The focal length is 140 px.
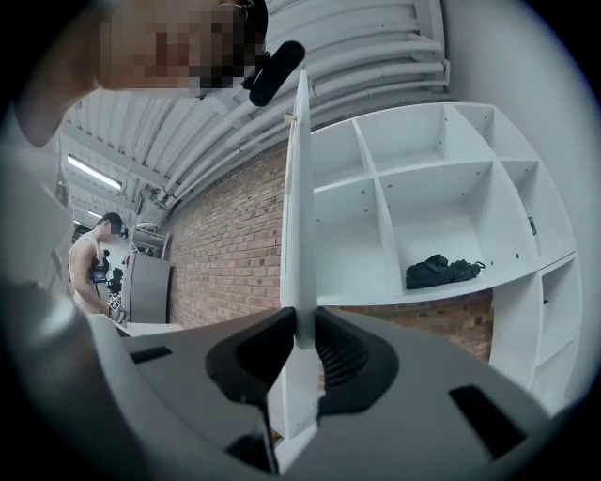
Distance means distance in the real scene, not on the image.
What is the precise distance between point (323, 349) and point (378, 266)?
48.1 cm

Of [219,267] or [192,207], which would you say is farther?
[192,207]

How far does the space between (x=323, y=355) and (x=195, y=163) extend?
2.54 meters

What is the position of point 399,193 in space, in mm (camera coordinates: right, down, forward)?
(320, -150, 406)

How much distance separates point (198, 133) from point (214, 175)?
0.57 meters

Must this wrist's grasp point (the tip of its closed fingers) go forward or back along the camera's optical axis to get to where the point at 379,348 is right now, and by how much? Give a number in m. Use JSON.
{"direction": "back", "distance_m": 0.054}

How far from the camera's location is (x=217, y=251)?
112.0 cm

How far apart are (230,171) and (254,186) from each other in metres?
0.66

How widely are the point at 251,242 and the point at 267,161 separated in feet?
2.56

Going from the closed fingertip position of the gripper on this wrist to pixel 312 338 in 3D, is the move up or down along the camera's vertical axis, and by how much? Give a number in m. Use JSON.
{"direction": "down", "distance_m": 0.027}

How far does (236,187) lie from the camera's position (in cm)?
128.0

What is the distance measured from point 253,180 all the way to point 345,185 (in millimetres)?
1035

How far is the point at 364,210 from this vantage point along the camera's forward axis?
0.52 metres

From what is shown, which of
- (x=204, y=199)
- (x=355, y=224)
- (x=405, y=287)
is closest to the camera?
(x=405, y=287)

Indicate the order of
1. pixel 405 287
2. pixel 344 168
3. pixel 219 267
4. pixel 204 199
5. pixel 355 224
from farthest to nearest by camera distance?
pixel 204 199, pixel 219 267, pixel 344 168, pixel 355 224, pixel 405 287

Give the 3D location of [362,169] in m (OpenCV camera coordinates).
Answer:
(0.294, -0.342, 0.626)

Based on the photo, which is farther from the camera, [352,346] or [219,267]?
[219,267]

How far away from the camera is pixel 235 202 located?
1.20m

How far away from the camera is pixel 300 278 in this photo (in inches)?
4.40

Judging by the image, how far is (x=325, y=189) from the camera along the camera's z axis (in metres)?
0.41

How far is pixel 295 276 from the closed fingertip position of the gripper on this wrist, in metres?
0.02

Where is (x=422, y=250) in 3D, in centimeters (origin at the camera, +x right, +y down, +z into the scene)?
(43.6, 4.1, 43.0)

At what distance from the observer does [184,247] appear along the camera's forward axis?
153.0 centimetres

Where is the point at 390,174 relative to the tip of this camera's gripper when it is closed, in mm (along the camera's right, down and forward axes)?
(245, -230, 226)

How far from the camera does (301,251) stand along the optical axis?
4.59 inches

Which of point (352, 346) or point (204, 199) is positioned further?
point (204, 199)

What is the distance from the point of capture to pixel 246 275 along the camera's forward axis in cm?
88.2
